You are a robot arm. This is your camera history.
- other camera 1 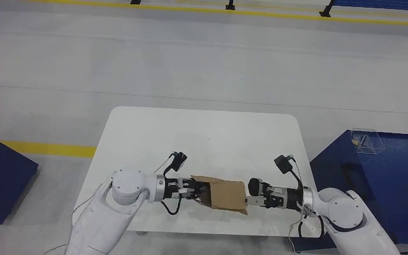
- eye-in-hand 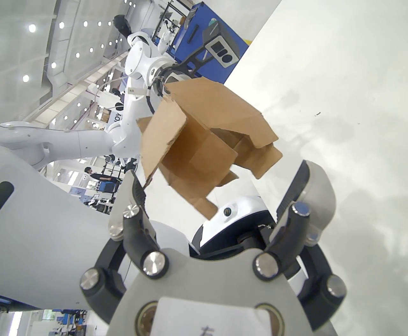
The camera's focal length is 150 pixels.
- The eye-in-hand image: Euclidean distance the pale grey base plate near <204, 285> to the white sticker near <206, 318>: 9 millimeters
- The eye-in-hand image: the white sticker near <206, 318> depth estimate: 45 millimeters
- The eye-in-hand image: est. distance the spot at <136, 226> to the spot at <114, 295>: 28 millimeters
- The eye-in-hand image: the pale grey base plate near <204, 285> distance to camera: 53 millimeters
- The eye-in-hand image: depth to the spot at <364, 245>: 202 millimeters
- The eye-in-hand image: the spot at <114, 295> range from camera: 60 millimeters
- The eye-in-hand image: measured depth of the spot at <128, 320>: 45 millimeters
